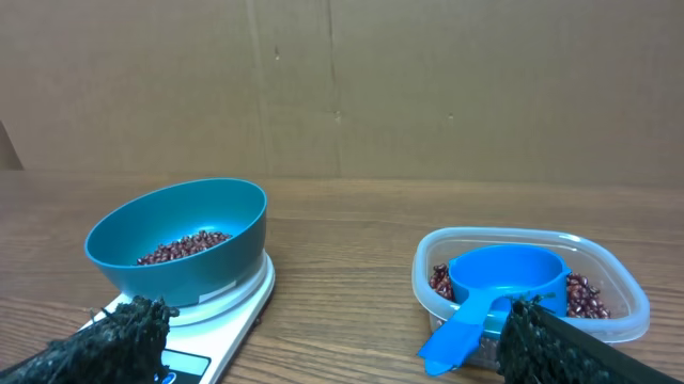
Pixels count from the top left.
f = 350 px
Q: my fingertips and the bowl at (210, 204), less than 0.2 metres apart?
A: nope
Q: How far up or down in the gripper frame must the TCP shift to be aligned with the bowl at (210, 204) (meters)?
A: The gripper's vertical error to the bowl at (210, 204), expressed in its own frame, is 0.118 metres down.
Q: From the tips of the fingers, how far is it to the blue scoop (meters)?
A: The blue scoop is located 0.265 metres from the end effector's fingertips.
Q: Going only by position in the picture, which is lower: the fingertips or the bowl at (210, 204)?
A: In the picture, the fingertips appear lower than the bowl at (210, 204).
